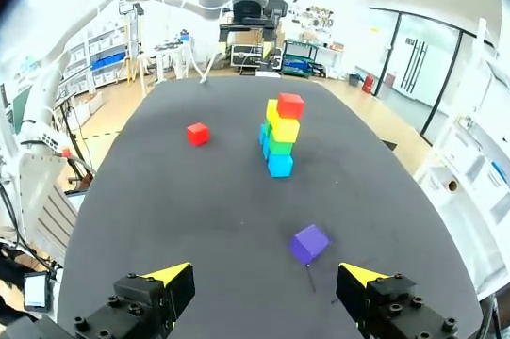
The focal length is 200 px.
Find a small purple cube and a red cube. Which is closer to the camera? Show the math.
Small purple cube: at (309, 241), depth ≈ 21.1 cm
Red cube: at (290, 104), depth ≈ 25.4 cm
Comparison: 21.1 < 25.4
Closer: small purple cube
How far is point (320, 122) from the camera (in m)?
0.474
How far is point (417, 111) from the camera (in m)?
2.752
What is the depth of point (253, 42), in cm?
286.2
